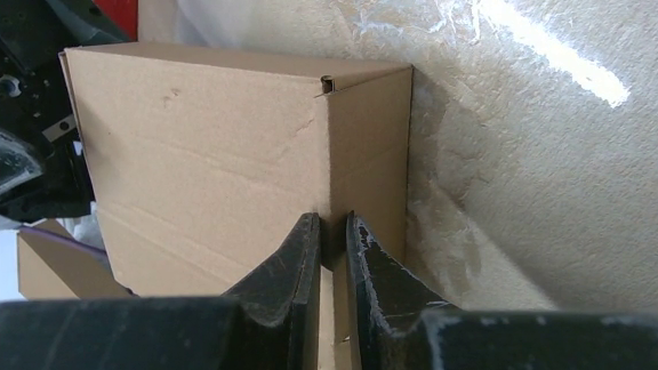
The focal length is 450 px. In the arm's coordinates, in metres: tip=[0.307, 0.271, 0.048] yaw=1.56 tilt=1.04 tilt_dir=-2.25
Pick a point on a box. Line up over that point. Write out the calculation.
Box: at (211, 145)
Spot straight below the gripper: (394, 202)
Gap right in the image ≈ -0.053 m
Gap up in the image ≈ 0.017 m
Image right, in the arm's axes = (cos(yaw), sin(yaw)) = (cos(1.56), sin(1.56)) = (0.011, 1.000)
Image up, in the arm's axes = (-sin(yaw), cos(yaw)) = (-1.000, 0.011)
Move = gap right * image right + gap up * image up = -0.053 * (0.011, 1.000) + 0.017 * (-1.000, 0.011) = (-0.018, -0.053) m
Goal = tip + move = (0.307, 0.271) + (-0.018, -0.053) = (0.289, 0.218) m
Length of the move = sqrt((-0.018)^2 + (-0.053)^2) = 0.056 m
Already lined up (within 0.02 m)? 0.056 >= 0.02, so no
